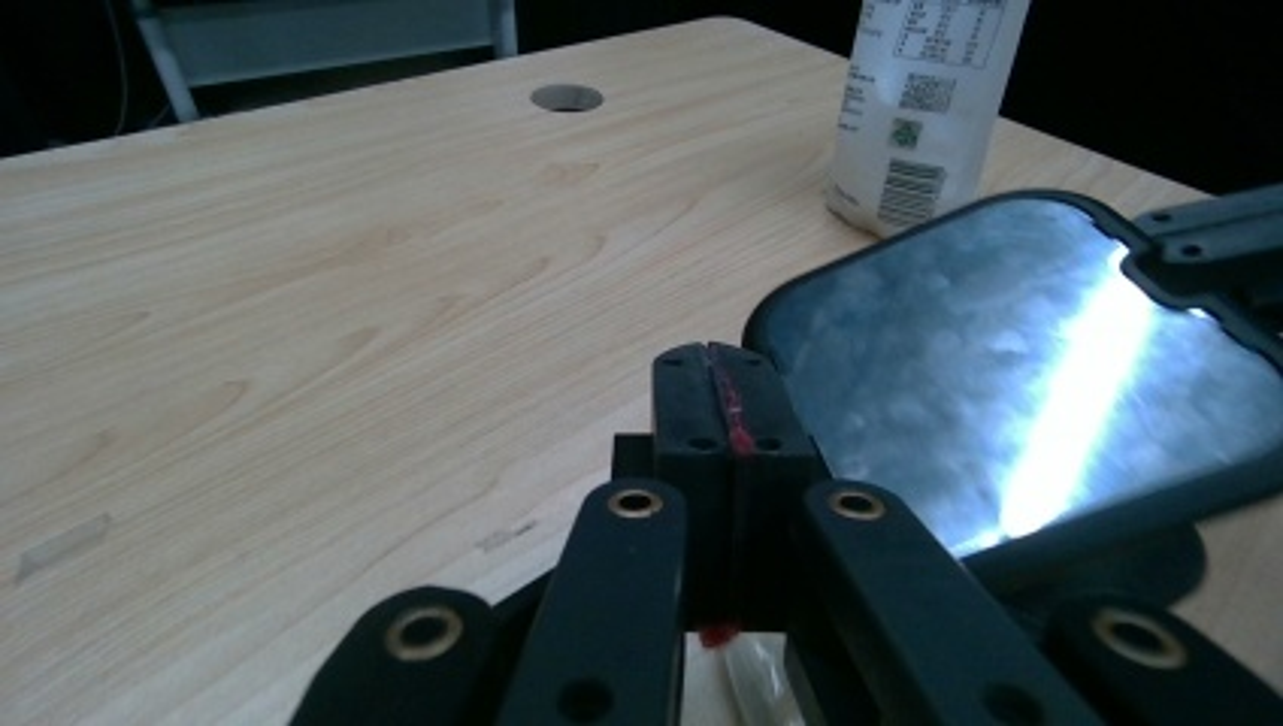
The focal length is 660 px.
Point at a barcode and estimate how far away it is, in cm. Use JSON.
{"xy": [915, 179], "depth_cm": 30.7}
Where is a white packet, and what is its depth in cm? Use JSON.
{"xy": [933, 52], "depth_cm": 28.1}
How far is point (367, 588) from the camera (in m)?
0.186
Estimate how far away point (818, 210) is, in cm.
35.9
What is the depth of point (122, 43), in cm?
130.8
